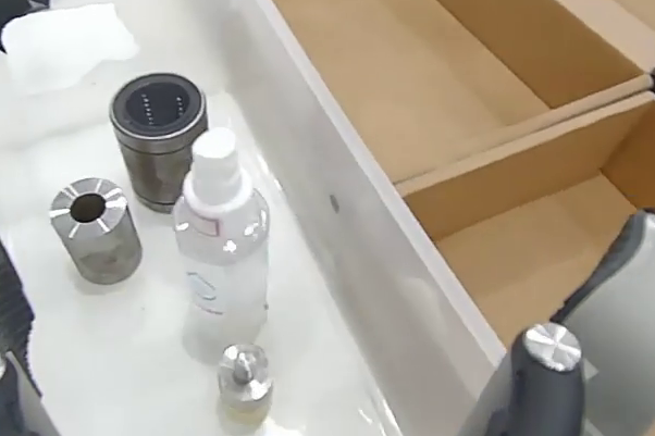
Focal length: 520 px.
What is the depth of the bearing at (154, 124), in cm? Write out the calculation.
True span ≈ 6.3 cm
Endpoints: (131, 180), (176, 75)
Apparent span = sqrt((176 - 131)^2 + (180 - 75)^2) = 114 px
Depth = focal length * true span / apparent span = 520 * 6.3 / 114 = 28.7 cm
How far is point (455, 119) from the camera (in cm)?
37.2
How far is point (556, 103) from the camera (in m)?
0.377
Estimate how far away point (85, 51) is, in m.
0.317
